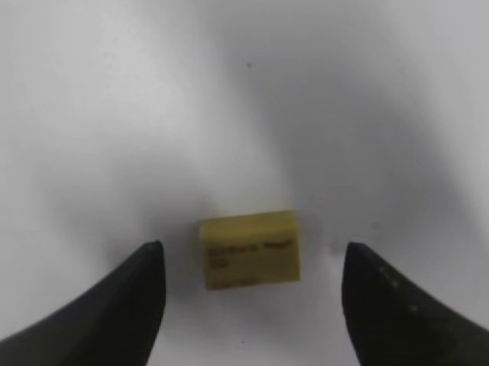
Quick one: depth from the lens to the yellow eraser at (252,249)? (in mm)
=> 121 mm.
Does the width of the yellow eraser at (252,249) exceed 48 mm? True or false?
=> False.
